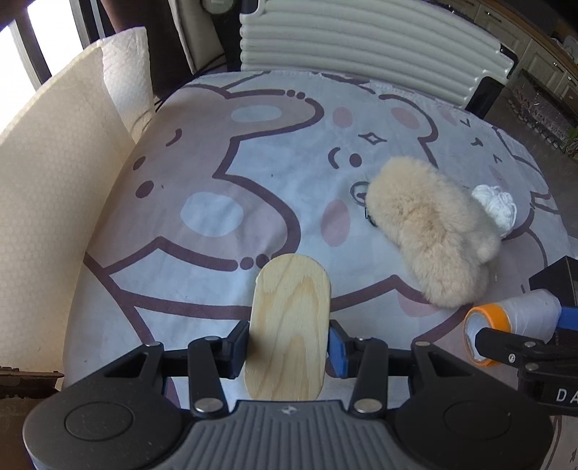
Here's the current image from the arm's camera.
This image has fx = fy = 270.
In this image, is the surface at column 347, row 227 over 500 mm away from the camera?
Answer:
no
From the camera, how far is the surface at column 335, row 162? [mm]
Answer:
269 mm
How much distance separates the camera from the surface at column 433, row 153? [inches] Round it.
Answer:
11 in
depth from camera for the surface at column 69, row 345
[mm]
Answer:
194 mm
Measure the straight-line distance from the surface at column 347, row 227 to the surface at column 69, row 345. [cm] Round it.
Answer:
29 cm
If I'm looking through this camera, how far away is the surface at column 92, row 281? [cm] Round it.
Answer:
22 cm
